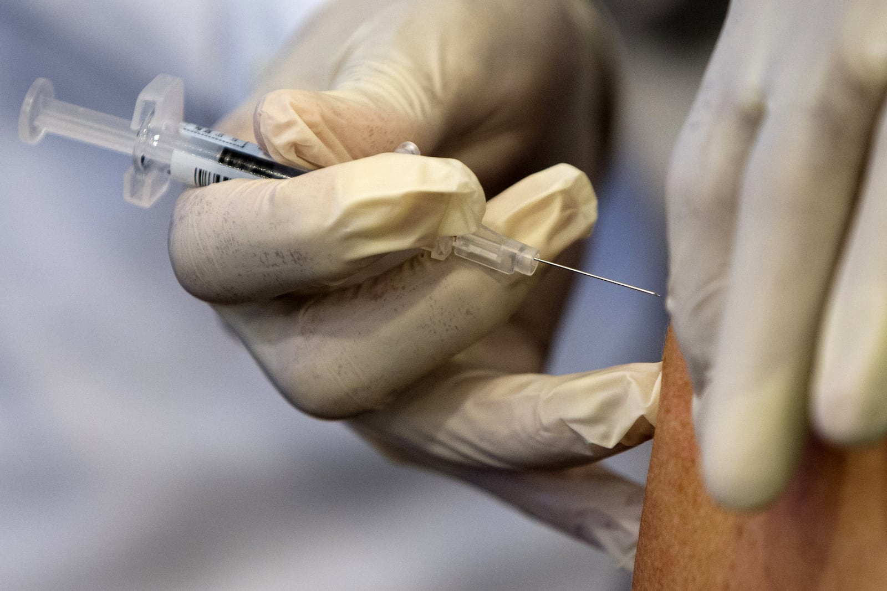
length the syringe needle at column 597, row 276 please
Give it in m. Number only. 0.022
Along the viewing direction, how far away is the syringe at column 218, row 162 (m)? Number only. 0.197
